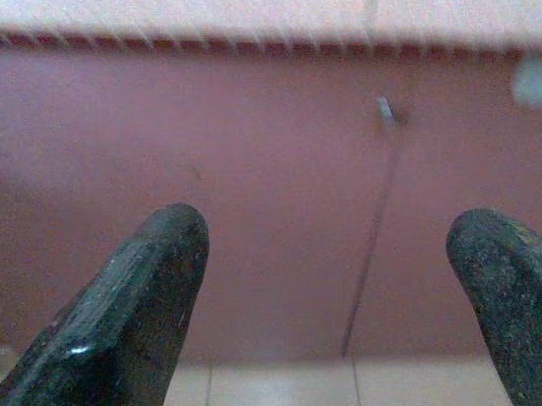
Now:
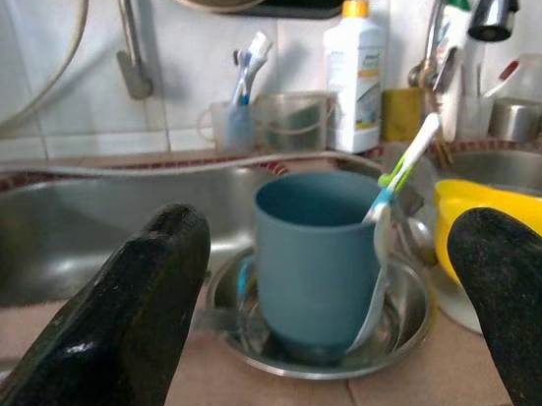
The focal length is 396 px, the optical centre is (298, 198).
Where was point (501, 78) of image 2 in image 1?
out of view
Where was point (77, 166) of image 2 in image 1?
out of view
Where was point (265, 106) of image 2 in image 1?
out of view
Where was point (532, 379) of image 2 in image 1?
on the gripper
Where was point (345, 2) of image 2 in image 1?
out of view
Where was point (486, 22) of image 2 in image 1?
out of view
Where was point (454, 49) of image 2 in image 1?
out of view
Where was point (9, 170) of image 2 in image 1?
out of view
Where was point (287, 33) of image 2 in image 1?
out of view
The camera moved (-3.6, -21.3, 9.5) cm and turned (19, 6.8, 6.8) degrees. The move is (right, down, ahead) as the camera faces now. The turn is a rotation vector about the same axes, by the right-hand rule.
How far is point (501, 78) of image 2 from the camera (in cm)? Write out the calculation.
Same point in image 1: out of view, so can't triangulate
Depth ~ 69.8 cm
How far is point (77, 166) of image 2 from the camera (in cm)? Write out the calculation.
Same point in image 1: out of view, so can't triangulate
Depth ~ 59.0 cm
